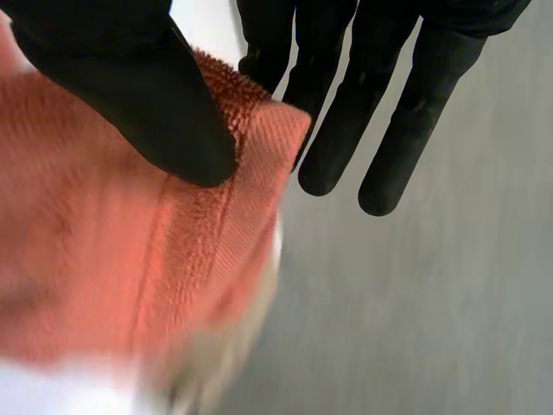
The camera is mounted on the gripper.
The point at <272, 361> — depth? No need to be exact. 0.83 m
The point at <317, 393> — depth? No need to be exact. 0.82 m
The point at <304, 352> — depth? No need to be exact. 0.79 m
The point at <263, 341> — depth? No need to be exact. 0.82 m
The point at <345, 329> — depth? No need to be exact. 0.73 m
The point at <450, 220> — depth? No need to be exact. 0.60 m
